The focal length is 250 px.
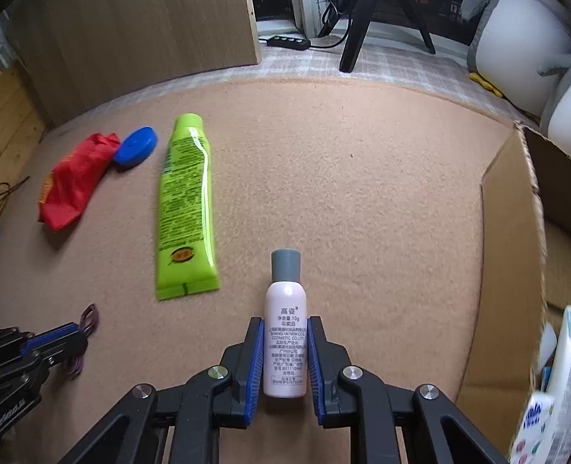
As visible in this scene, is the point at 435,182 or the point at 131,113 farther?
the point at 131,113

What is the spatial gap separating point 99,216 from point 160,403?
210 mm

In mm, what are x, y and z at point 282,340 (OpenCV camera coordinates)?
(-1, 46, 100)

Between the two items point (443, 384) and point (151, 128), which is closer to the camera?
point (443, 384)

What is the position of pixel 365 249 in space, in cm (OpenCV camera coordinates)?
(4.7, 1.0, 14.4)

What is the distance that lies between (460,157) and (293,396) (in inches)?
8.29

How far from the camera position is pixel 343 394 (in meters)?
0.065

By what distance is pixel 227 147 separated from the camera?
0.657 feet

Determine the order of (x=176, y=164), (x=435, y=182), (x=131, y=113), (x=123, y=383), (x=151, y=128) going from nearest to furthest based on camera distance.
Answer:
(x=123, y=383) → (x=435, y=182) → (x=176, y=164) → (x=151, y=128) → (x=131, y=113)

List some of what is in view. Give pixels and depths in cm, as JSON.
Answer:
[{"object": "pink bottle", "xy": [285, 344], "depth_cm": 9.9}, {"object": "box", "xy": [499, 262], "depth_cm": 10.2}, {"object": "green tube", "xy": [188, 205], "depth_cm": 16.4}]

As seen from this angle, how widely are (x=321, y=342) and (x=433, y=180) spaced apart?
5.63 inches

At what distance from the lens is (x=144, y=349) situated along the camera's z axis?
133 mm

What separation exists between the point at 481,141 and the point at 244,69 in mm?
283

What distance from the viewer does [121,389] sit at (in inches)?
4.76

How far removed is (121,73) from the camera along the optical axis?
29.4 cm

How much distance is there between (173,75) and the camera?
0.991 feet

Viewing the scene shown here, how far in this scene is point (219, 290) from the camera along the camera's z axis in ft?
0.475

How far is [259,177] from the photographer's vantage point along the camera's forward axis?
0.588 ft
